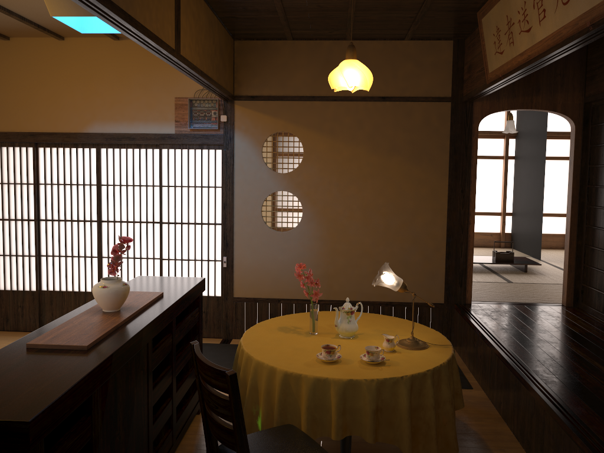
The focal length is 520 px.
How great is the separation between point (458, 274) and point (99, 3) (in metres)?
4.14

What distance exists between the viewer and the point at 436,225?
522 cm

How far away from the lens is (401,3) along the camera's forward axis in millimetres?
4028

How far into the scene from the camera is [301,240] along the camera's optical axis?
5.31 metres

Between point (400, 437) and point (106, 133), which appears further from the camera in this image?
point (106, 133)

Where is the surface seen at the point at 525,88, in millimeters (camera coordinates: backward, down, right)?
(-5067, -1194, 2163)

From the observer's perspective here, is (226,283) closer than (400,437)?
No

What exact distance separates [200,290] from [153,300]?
24.5 inches

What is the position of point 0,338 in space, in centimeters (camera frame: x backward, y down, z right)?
(-532, 130, -306)

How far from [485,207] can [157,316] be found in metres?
12.0

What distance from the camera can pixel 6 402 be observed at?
5.60 ft

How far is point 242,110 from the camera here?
5248mm

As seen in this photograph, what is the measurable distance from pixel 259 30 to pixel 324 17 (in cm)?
72

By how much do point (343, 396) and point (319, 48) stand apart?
358cm

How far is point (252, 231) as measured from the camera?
17.5ft

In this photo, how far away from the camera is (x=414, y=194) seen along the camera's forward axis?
5205mm

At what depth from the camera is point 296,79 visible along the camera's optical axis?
17.0ft

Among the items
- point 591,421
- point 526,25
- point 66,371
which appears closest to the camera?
point 66,371

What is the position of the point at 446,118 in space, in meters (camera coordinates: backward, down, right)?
(-5.13, -0.91, 1.42)

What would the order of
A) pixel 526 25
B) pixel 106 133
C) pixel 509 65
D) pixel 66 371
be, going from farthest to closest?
pixel 106 133
pixel 509 65
pixel 526 25
pixel 66 371

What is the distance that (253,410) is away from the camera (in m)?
2.93

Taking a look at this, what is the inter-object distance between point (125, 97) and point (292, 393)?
3.76 meters

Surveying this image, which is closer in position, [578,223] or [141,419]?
[141,419]
